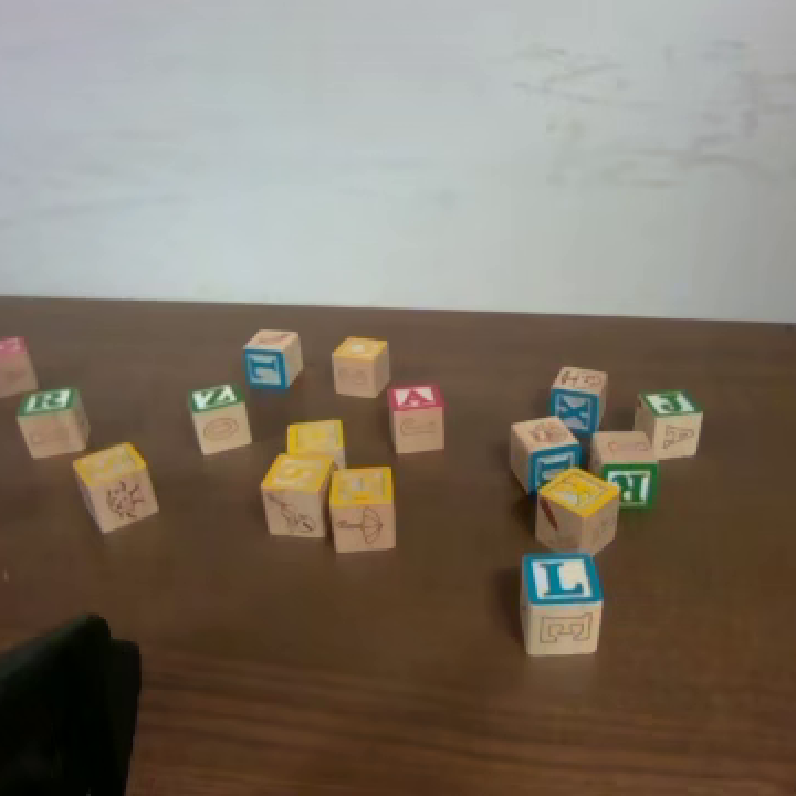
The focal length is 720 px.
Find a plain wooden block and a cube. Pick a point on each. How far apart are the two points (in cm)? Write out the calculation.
Plain wooden block: at (56, 427), depth ≈ 43.4 cm
Cube: at (359, 496), depth ≈ 35.5 cm
Difference in the image plane ≈ 19.9 cm
Depth difference = 43.4 - 35.5 = 7.9 cm
Total distance = √(difference in the image plane² + depth difference²) = √(19.9² + 7.9²) = 21.4 cm
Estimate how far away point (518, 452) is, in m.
0.406
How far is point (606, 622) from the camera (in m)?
0.323
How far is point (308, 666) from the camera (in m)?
0.303
